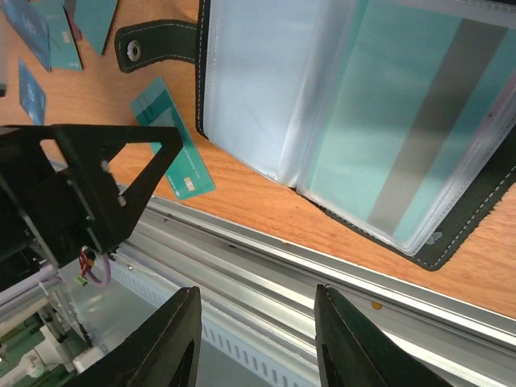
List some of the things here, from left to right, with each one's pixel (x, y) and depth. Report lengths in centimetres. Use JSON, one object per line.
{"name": "blue plastic card", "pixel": [22, 16], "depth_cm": 29.5}
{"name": "blue plastic card", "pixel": [32, 98], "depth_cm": 37.1}
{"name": "blue plastic card", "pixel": [63, 49], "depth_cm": 27.3}
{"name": "blue plastic card", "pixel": [93, 18], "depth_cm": 22.5}
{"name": "black card holder", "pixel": [143, 44], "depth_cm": 16.2}
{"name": "blue plastic card", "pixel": [418, 103], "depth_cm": 11.2}

